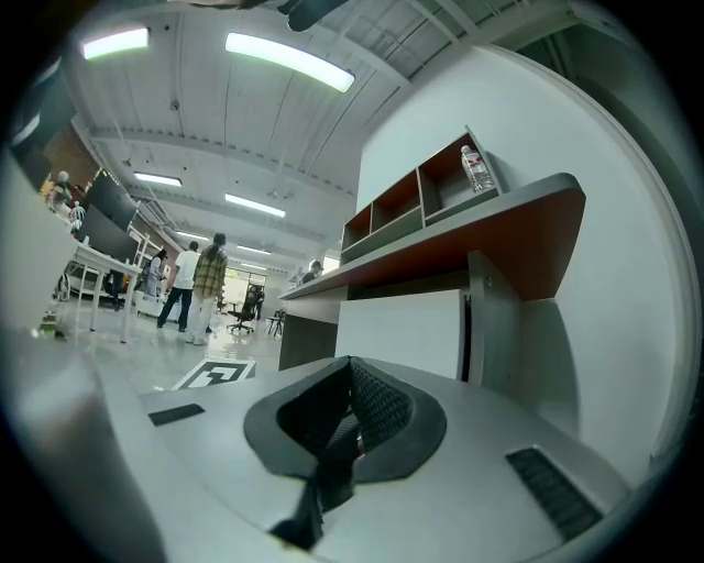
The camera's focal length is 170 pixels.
If you stretched a string from the spot at (319, 210) straight to the bottle at (475, 167), how long would it be?
A. 3.58m
B. 7.20m
C. 5.08m
A
Estimate the distance from the camera to the bottle at (475, 167).
A. 0.38m
B. 0.69m
C. 1.25m
A
Where along the depth axis is the spot at (283, 147), counting from the camera?
A. 1.02m
B. 2.04m
B
Depth of the spot at (319, 210) from the viewer?
A. 3.58m
B. 6.21m
C. 10.79m
D. 2.06m
A
What is the distance between the camera and the spot at (305, 233)?
A. 4.44m
B. 6.84m
A
Estimate the camera's range to the spot at (308, 316).
A. 1.30m
B. 0.77m
C. 2.19m
D. 0.46m
D
